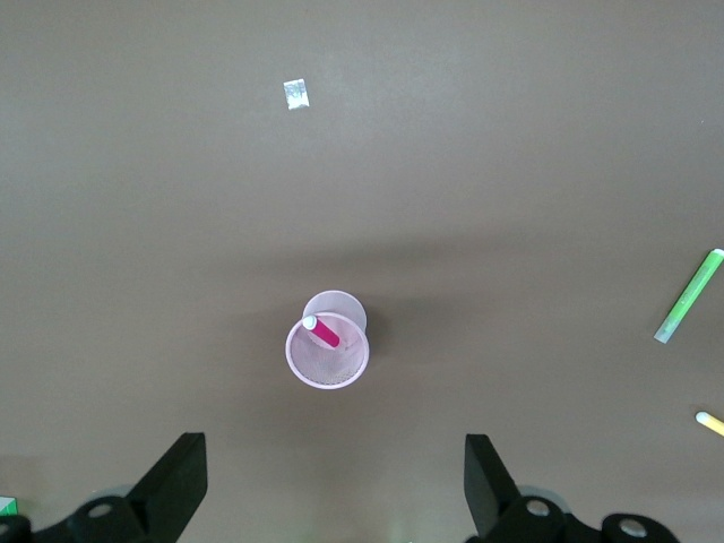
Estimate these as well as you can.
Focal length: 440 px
ok so the spot at <278, 334> and the spot at <456, 74>, which one is further away from the camera in this shot
The spot at <278, 334>
How distant is the spot at <570, 114> from the spot at <640, 128>? Roughly is fine. Say it as you would aloud.
Eight centimetres
What distance separates the spot at <570, 114> from the camera? Roughly is fine. Say it as you would aloud.
Forty-nine centimetres
Where along the depth axis is the spot at <424, 220>, counting from the camera? Roughly is fine. Say it as you would aloud.
Fifty-three centimetres
What depth does the camera see the spot at <70, 467> at? Roughly is fine. Say it as you would aloud.
Sixty-four centimetres
Please report the distance between the lens and the spot at <284, 257>. Roughly is fine. Say it as you would aloud.
Fifty-four centimetres
